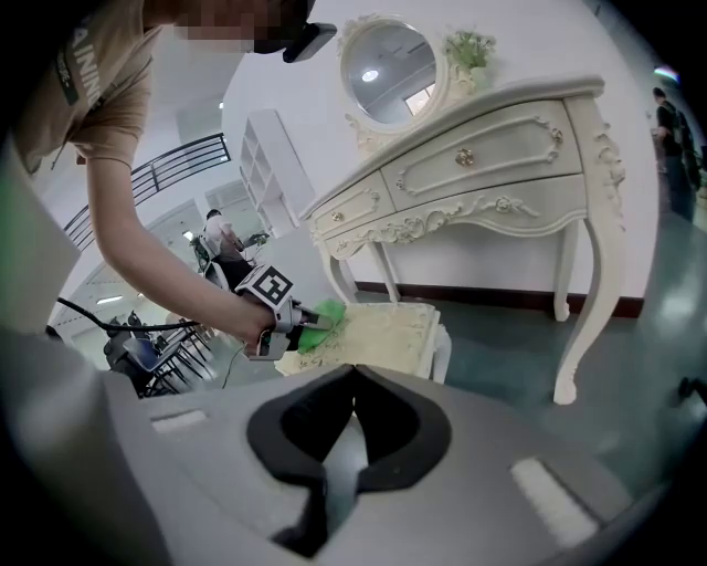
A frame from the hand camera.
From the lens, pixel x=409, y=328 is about 29.5cm away.
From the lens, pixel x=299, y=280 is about 134.0cm away.
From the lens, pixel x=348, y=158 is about 89.3cm away.
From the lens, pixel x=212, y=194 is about 252.5cm away.
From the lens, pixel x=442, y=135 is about 23.3cm away.
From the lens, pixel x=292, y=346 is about 31.7cm away.
